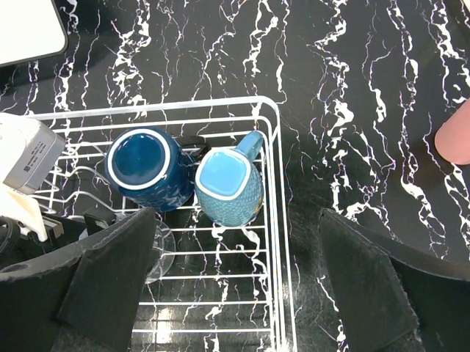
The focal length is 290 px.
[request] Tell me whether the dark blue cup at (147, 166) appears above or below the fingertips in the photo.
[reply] above
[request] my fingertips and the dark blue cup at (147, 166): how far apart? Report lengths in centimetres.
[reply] 18.9
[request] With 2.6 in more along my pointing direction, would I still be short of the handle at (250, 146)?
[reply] yes
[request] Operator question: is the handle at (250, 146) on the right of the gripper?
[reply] yes
